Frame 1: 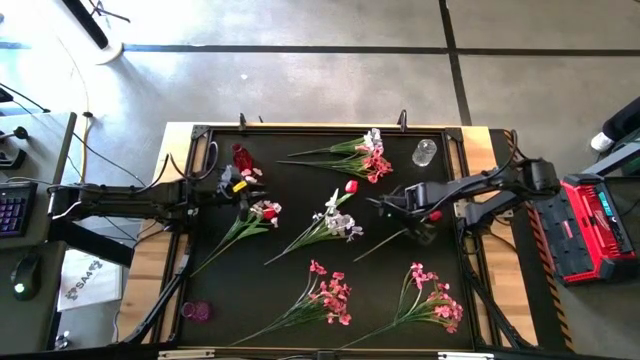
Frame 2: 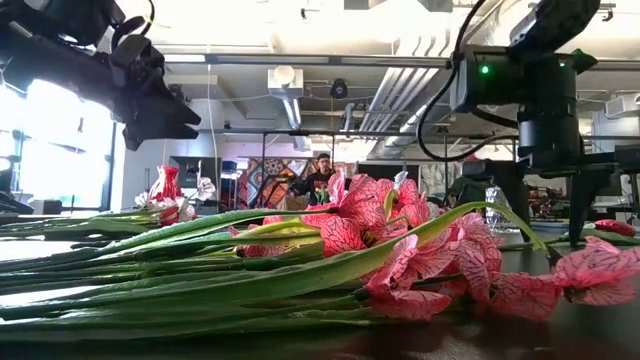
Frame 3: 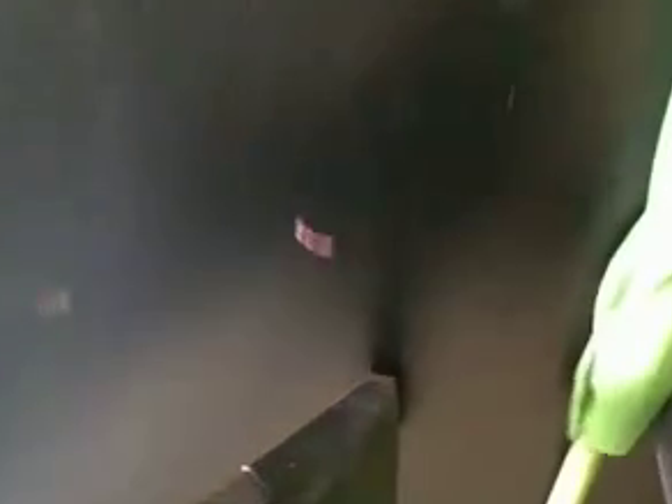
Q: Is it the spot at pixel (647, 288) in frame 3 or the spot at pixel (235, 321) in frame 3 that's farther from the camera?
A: spot at pixel (235, 321) in frame 3
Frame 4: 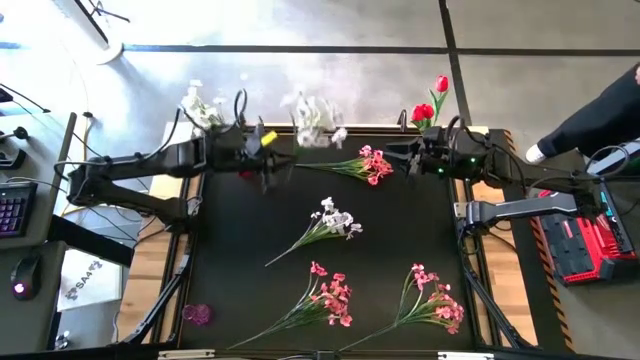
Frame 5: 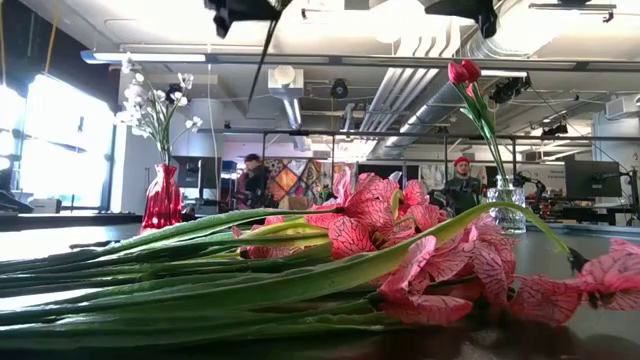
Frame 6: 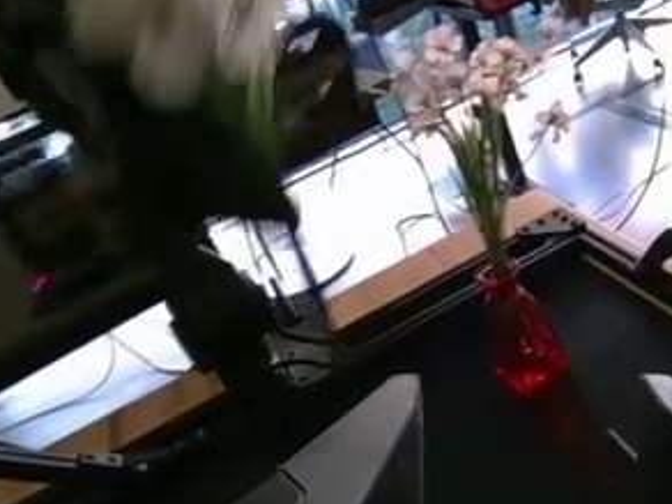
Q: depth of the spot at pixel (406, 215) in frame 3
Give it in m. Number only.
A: 0.103
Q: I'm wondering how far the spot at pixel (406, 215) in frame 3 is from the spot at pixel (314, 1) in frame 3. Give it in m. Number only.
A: 0.030
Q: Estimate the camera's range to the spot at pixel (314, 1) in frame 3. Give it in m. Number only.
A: 0.096
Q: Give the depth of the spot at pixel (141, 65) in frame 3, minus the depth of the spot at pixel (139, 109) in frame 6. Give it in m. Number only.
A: -0.252
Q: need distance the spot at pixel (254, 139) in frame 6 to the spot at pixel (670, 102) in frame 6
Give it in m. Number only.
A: 3.111
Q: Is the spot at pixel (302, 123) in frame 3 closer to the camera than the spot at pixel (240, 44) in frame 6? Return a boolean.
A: True
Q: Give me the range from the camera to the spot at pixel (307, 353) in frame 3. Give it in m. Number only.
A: 0.113
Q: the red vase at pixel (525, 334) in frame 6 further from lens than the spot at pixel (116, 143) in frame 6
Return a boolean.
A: True
